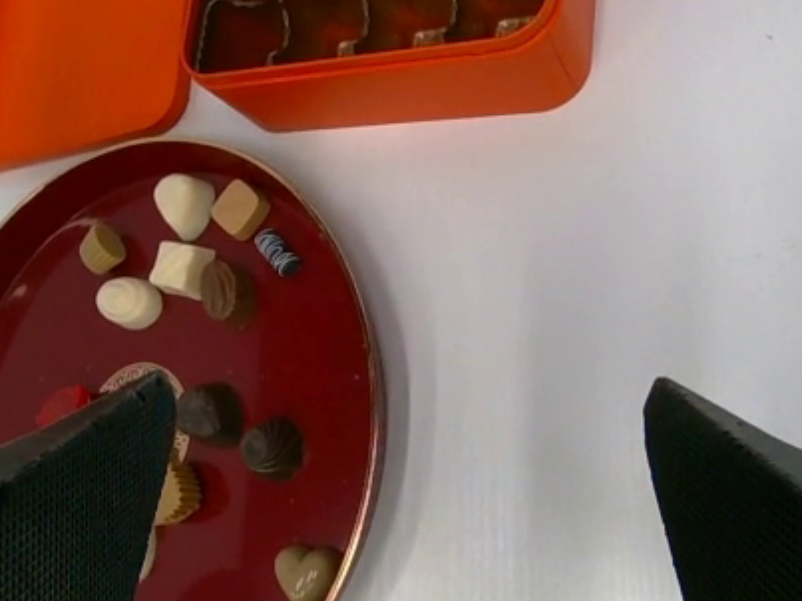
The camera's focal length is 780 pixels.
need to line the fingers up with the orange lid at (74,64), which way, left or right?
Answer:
left
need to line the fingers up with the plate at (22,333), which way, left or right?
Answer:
left
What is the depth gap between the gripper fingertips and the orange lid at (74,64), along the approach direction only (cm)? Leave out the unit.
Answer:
35
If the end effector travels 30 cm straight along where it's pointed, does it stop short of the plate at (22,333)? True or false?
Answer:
false
